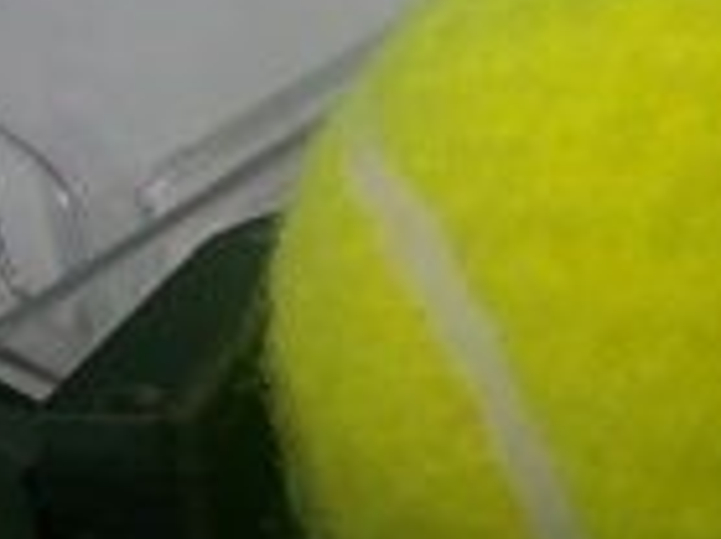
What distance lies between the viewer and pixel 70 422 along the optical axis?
0.249 ft

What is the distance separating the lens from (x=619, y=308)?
0.165 ft

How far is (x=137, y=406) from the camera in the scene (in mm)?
76

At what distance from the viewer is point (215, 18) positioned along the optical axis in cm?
31.2

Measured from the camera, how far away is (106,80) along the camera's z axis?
30.3cm

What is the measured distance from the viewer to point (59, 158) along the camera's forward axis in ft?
0.906

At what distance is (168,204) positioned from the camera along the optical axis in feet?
0.972
